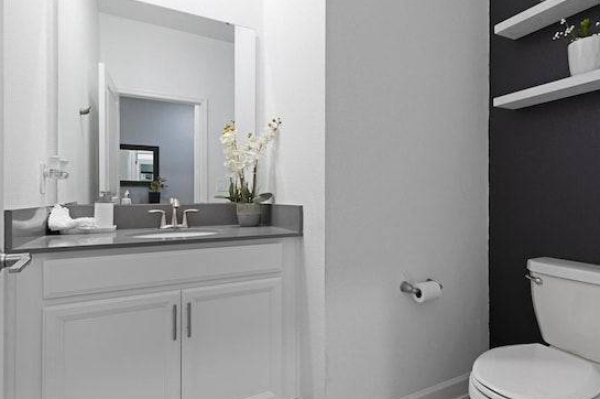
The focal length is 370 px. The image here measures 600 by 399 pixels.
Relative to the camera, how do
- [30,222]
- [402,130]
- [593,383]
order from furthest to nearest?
[402,130] > [30,222] > [593,383]

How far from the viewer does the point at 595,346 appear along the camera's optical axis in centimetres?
132

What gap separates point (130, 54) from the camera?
193 cm

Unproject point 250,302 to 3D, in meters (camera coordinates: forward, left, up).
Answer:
(1.58, 0.21, -0.43)

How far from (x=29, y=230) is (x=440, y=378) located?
6.16 feet

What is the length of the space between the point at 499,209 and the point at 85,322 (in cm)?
191

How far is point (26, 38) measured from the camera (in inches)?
59.3

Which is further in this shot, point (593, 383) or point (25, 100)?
point (25, 100)

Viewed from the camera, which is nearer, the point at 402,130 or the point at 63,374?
the point at 63,374

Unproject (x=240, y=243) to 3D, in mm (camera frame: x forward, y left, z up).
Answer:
(1555, 244, -181)

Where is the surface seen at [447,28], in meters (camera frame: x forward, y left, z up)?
(1.78, -0.73, 0.85)

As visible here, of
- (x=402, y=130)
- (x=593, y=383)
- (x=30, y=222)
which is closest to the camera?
(x=593, y=383)

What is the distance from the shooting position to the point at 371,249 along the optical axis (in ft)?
5.22

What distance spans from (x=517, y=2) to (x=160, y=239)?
2.00 meters

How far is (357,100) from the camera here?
1.55 meters

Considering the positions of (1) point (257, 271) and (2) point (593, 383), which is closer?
(2) point (593, 383)

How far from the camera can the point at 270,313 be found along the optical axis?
1.62m

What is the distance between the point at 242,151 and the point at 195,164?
0.29 metres

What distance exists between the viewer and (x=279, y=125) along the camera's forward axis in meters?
1.91

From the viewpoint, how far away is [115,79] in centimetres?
190

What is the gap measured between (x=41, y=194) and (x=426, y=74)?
176cm

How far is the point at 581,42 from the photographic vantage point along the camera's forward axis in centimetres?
137

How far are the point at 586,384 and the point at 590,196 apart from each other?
758 mm
